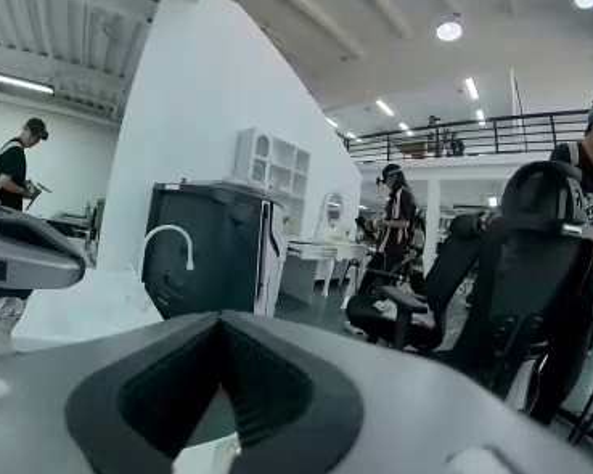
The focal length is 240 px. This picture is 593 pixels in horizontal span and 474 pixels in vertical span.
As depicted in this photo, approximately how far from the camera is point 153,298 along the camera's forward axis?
44.57 inches

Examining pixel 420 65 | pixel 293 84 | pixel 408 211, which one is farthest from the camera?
pixel 420 65

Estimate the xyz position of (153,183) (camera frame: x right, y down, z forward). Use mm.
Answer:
(-800, -286, 1180)

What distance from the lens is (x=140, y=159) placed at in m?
1.10

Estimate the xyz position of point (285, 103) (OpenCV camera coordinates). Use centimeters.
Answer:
(-7.3, -168.0, 281.8)

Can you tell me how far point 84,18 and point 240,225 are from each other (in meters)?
2.49

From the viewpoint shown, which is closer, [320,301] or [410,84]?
[320,301]

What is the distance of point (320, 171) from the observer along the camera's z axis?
349.9 centimetres

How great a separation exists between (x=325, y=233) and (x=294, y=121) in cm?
169.5

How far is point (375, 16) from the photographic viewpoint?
14.324 feet

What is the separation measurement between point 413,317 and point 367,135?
5.84m

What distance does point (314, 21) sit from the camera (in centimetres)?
436.6

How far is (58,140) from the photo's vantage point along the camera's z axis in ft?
8.13

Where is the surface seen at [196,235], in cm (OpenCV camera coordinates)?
(-44.2, 0.2, 103.0)

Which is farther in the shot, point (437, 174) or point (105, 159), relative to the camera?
point (437, 174)

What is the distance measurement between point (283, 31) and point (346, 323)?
224.02 inches

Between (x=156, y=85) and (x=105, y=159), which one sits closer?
(x=156, y=85)

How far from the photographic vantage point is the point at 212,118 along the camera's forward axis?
2.04 metres

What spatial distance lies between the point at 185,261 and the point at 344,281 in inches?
149.77

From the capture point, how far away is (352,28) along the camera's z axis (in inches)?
182.55

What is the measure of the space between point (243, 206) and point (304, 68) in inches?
234.41

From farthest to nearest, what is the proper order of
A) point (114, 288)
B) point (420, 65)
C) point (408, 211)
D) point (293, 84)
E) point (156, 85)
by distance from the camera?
point (420, 65)
point (293, 84)
point (408, 211)
point (156, 85)
point (114, 288)

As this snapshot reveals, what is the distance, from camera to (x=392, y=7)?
4.05m
